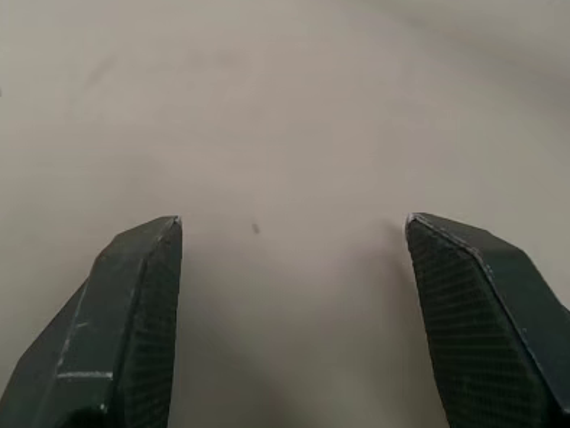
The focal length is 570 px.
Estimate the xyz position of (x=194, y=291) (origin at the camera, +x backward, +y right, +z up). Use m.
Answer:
(-0.103, -0.016, -0.014)

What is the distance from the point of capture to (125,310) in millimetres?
67

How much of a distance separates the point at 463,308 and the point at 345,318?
2.6 cm

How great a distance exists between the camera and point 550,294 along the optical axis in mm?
71

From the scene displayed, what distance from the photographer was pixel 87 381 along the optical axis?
60mm

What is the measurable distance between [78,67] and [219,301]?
2.92 inches

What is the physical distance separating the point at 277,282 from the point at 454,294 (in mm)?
33

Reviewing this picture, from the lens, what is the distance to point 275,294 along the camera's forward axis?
10.4 centimetres

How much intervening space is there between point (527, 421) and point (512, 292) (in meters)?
0.015

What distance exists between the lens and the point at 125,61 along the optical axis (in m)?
0.139

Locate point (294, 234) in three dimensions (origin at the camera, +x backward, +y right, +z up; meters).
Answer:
(-0.111, 0.002, -0.004)

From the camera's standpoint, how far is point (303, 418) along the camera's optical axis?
9.1 centimetres

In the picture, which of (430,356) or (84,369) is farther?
(430,356)

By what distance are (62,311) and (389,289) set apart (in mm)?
59

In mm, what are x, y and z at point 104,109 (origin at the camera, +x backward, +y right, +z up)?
(-129, -42, 25)

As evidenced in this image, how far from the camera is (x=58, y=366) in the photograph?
0.062m

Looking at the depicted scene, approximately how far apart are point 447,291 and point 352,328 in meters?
0.020

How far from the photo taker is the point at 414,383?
0.311 feet

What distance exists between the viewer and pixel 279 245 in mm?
109
